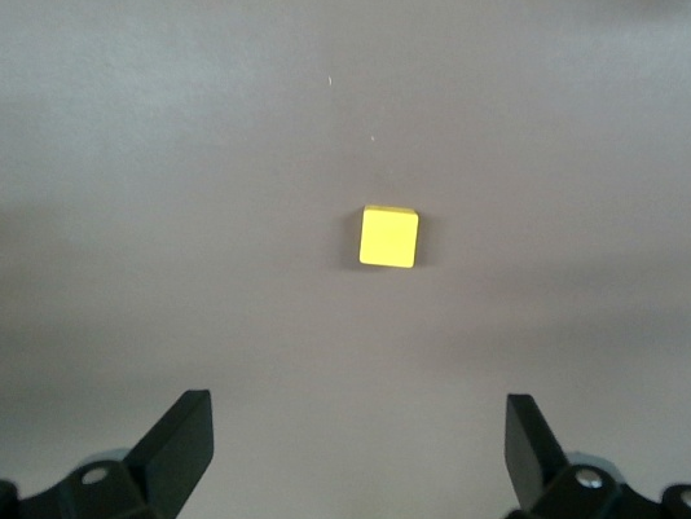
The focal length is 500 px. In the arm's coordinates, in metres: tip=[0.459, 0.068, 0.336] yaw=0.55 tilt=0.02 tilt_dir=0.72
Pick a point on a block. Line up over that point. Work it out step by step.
Block: at (388, 228)
Spot straight below the gripper: (373, 254)
Offset right in the image ≈ 0.013 m
Offset up in the image ≈ 0.024 m
Image right, in the arm's axes = (cos(yaw), sin(yaw)) = (cos(0.55), sin(0.55)) = (0.853, 0.523)
Image up, in the arm's axes = (-sin(yaw), cos(yaw)) = (-0.523, 0.853)
Move = offset right × image right + offset up × image up = 0.013 × (0.853, 0.523) + 0.024 × (-0.523, 0.853) = (-0.001, 0.027) m
New position = tip + move = (0.459, 0.068) + (-0.001, 0.027) = (0.458, 0.095) m
Length of the move = √((-0.001)² + 0.027²) = 0.027 m
Already lined up (within 0.02 m)? 0.027 ≥ 0.02, so no
